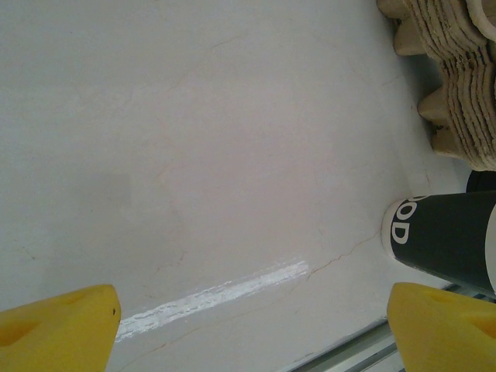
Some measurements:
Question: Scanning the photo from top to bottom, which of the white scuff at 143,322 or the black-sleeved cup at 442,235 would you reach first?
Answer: The black-sleeved cup.

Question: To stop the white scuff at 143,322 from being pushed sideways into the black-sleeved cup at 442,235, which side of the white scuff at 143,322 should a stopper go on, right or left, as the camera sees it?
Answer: Right.

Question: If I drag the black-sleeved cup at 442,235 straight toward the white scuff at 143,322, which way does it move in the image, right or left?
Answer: Left.

